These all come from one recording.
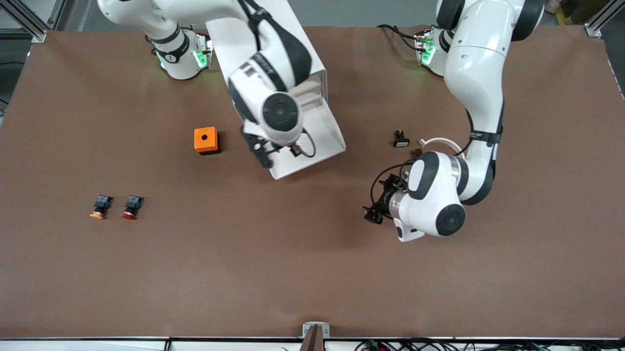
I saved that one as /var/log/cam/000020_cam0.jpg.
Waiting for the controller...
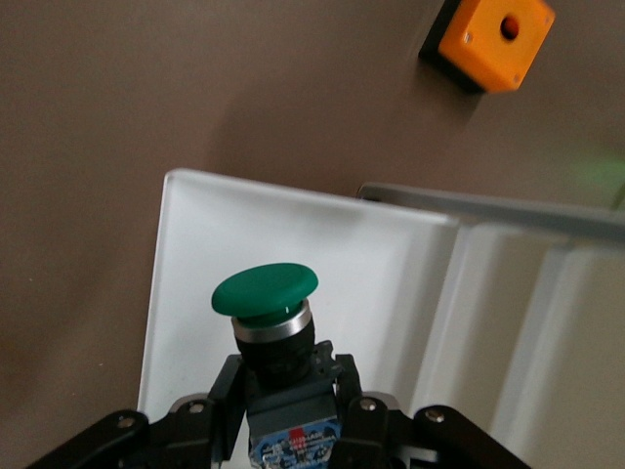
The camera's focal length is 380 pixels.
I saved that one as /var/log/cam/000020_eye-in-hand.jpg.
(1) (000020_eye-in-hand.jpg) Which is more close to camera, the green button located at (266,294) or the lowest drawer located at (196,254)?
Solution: The green button.
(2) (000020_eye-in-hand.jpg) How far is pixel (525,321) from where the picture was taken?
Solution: 22.2 cm.
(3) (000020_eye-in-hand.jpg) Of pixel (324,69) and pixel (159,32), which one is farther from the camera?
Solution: Pixel (324,69).
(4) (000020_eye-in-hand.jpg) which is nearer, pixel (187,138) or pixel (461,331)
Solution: Pixel (461,331).
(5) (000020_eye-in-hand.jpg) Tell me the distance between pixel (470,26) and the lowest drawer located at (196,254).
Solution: 28.8 cm.
